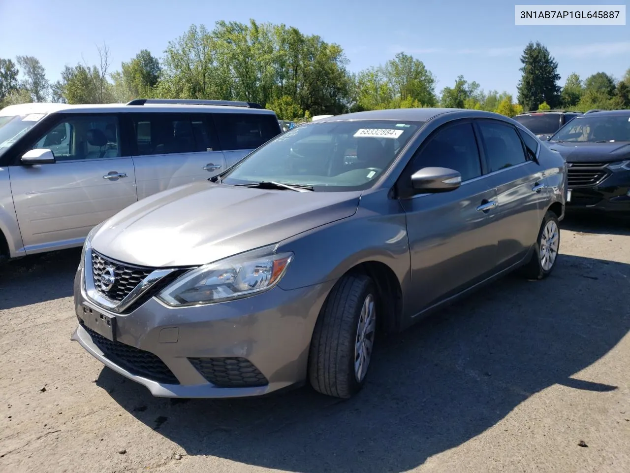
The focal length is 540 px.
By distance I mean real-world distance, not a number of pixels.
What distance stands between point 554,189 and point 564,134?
16.9ft

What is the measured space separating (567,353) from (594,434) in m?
1.11

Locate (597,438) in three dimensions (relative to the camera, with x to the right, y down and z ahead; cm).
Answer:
(148, 106, 286)

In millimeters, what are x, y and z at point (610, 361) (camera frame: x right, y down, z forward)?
(2060, 871, 3799)

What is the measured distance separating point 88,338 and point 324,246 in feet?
5.01

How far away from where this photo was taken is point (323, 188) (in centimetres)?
357

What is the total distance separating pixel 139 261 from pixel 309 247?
90cm

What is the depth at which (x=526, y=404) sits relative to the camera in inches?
126

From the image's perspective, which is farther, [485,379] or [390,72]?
[390,72]

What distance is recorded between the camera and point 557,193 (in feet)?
18.5

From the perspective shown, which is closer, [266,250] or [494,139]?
[266,250]

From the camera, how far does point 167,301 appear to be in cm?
270

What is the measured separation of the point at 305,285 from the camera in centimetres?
279

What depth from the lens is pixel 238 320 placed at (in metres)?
2.64

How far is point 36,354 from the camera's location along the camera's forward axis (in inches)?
155

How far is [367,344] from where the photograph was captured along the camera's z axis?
3.36 metres

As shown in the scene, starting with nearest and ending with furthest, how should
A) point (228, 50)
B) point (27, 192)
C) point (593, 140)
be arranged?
1. point (27, 192)
2. point (593, 140)
3. point (228, 50)

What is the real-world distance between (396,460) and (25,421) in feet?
6.78

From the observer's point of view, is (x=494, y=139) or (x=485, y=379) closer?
(x=485, y=379)

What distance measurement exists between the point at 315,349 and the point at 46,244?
4.16 m

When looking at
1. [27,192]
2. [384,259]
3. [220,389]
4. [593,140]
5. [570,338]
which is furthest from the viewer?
[593,140]

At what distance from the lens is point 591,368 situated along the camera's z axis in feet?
12.1

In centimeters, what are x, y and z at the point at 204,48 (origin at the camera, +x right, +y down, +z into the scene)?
(-1179, -2018, 5831)
